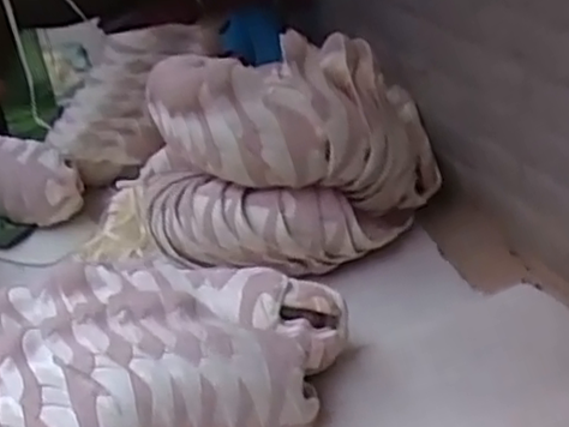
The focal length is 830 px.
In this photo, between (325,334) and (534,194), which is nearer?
(325,334)

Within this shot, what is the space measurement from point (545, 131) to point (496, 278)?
0.300m

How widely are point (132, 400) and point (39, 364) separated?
0.423ft

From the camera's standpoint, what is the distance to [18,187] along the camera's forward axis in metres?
1.507

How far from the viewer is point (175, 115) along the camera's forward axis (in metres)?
1.252

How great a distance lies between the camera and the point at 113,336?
0.894m

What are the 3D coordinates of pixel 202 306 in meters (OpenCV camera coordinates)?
(-0.093, 0.105, 0.945)

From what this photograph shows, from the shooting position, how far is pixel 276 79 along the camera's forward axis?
3.962ft

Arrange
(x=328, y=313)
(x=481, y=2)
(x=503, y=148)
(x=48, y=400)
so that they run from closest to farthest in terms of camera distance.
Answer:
(x=48, y=400) → (x=328, y=313) → (x=503, y=148) → (x=481, y=2)

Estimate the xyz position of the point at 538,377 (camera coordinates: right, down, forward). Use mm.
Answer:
(298, 192, 958)

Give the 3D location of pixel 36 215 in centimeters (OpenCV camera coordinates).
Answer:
(-44.9, 0.4, 154.3)

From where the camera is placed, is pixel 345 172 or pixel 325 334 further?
pixel 345 172

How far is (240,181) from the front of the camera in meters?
1.210

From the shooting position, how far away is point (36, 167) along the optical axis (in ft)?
4.859

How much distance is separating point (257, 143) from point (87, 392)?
473 millimetres

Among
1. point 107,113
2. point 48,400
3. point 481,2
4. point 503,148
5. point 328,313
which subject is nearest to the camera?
point 48,400

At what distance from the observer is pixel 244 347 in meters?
0.864

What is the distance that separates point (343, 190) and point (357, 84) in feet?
0.507

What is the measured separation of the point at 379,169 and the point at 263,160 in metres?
0.172

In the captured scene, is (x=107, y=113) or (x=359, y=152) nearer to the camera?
(x=359, y=152)

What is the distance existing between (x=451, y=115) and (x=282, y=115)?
0.412 m

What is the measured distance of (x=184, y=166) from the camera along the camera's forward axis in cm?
140.6

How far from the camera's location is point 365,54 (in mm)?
1146
